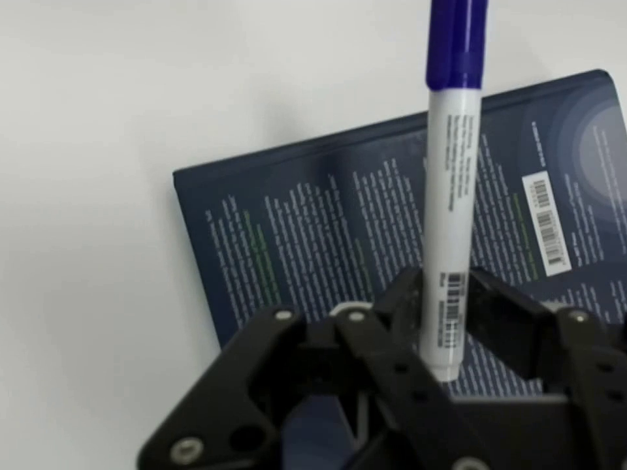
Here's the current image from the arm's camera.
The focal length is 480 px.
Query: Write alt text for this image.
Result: A black gripper holds a capped marker above a dark blue book on a white surface.
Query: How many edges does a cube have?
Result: A cube has 12 edges.
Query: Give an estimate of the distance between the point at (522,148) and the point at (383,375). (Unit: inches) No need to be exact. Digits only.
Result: 7
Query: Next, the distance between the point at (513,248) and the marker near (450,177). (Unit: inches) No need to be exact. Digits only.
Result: 5
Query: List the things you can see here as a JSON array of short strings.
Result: ["marker", "book", "black gripper", "white surface"]
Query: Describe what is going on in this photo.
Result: A black robotic gripper is holding a white marker with a dark blue cap upright in the view. Behind it, a dark blue book lies on a plain white surface with its printed back showing. The book's cover has columns of small text and a barcode label.
